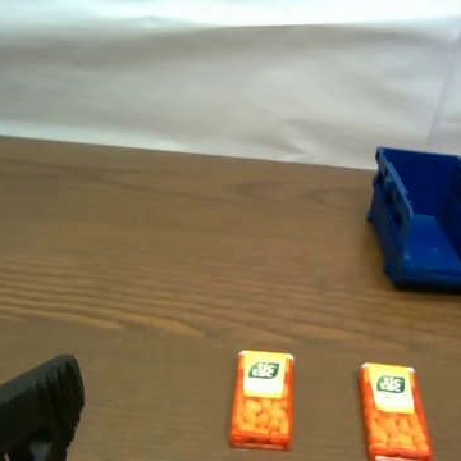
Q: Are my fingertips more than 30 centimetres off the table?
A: No.
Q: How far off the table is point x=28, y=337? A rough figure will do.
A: It's 0 centimetres up.
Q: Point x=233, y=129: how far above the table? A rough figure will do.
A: It's 4 centimetres up.
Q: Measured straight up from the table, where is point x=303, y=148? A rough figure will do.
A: It's 3 centimetres up.
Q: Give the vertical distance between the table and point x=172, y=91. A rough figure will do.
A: It's 9 centimetres up.
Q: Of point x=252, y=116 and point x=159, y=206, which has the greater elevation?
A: Point x=252, y=116 is higher.
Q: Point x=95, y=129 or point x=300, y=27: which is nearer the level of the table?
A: It's point x=95, y=129.
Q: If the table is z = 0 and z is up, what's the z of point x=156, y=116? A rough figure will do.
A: It's 5 centimetres up.
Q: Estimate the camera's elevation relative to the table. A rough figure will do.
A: It's 24 centimetres up.
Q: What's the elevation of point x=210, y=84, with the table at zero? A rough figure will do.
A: Its height is 10 centimetres.
